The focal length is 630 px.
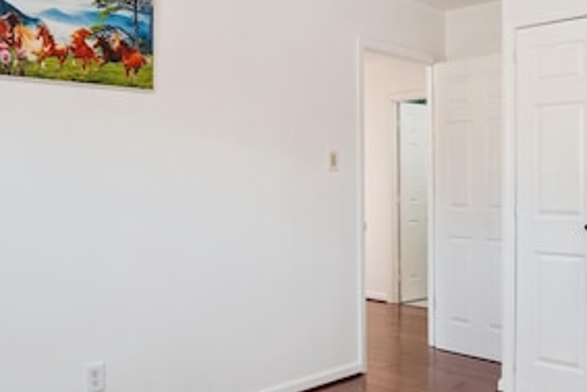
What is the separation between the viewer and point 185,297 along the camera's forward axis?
3340 mm

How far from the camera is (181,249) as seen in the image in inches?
131

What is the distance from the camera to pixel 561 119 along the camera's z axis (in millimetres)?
3246

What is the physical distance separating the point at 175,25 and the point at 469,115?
209 centimetres

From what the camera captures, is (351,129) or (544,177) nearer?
(544,177)

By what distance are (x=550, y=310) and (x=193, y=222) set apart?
6.53 ft

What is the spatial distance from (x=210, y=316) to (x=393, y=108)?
11.4 feet

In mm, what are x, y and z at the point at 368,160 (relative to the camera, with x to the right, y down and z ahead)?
(809, -371, 6590)

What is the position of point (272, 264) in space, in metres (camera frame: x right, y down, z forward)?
(-0.10, 0.39, 3.67)

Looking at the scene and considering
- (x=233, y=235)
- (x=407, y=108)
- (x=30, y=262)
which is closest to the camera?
(x=30, y=262)

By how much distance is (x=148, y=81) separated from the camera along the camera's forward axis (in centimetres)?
319

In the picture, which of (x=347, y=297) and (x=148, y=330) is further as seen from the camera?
(x=347, y=297)

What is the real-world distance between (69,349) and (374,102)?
4147mm

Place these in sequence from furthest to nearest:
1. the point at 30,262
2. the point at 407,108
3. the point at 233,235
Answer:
the point at 407,108 > the point at 233,235 > the point at 30,262

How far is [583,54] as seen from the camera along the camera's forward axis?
10.3ft

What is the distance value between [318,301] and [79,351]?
4.57 feet

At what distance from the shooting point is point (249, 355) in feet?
11.7

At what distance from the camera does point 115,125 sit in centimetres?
312

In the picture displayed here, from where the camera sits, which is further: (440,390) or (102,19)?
(440,390)

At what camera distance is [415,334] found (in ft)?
16.6

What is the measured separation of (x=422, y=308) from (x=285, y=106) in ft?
10.5

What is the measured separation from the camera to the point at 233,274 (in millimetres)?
3511

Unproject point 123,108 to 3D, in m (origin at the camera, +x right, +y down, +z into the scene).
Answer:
(-0.76, -0.41, 3.14)
